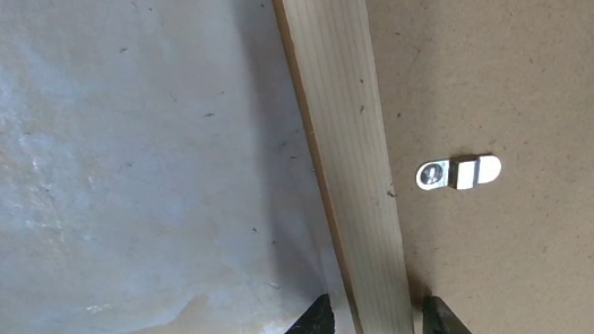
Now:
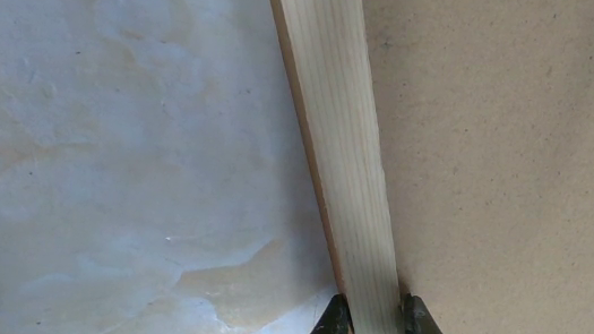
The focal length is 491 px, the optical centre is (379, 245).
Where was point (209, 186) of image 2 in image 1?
[116, 256]
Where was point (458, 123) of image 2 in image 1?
[363, 162]
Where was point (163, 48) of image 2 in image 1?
[30, 138]
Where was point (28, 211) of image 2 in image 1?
out of view
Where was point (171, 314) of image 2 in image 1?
out of view
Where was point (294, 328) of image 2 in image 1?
out of view
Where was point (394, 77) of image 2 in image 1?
[280, 128]
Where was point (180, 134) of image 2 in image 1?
[72, 214]
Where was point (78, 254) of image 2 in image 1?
out of view
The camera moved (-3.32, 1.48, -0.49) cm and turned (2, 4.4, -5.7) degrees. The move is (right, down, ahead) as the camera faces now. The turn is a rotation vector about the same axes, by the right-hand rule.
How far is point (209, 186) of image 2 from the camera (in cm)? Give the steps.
Match in image 1: (116, 256)
Lens distortion: small
Without the rotation = (116, 256) rotated by (-2, -4.4, 5.7) degrees = (65, 245)
Parallax in x = 65 - 209 = -144 px
Pixels from centre = 65 - 379 = -314 px
Depth = (focal length · move right - pixels from centre · move ahead) / parallax = (491 · (-3.32) - (-314) · (-0.49)) / (-144) = (-1630.12 - 153.86) / (-144) = -1783.98 / (-144) = 12.4 cm
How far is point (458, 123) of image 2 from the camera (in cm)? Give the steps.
Match in image 1: (363, 162)
Lens distortion: small
Without the rotation = (363, 162) rotated by (-2, -4.4, 5.7) degrees = (333, 176)
Parallax in x = 333 - 458 = -125 px
Pixels from centre = 333 - 379 = -46 px
Depth = (focal length · move right - pixels from centre · move ahead) / parallax = (491 · (-3.32) - (-46) · (-0.49)) / (-125) = (-1630.12 - 22.54) / (-125) = -1652.66 / (-125) = 13.2 cm
